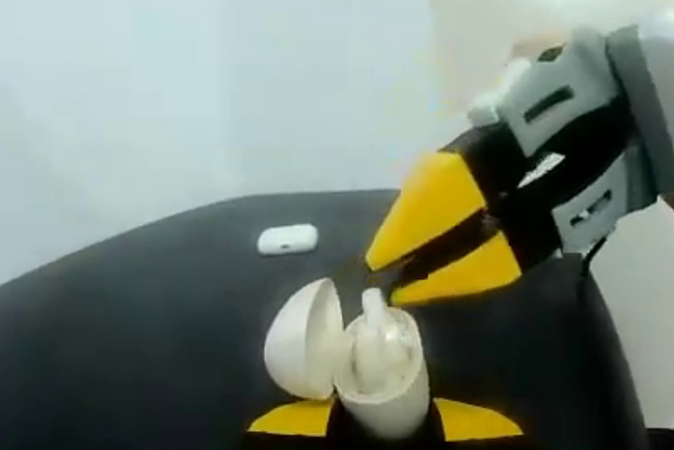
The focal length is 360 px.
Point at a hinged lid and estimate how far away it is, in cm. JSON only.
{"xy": [302, 341], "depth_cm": 9.6}
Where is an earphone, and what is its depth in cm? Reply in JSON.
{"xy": [374, 312], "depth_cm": 10.9}
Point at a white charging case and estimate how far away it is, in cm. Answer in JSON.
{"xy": [378, 369], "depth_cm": 9.8}
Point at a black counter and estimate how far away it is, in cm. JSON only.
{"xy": [105, 346], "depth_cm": 16.9}
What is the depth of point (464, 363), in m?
0.156
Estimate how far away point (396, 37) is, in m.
0.604
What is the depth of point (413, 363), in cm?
10.1
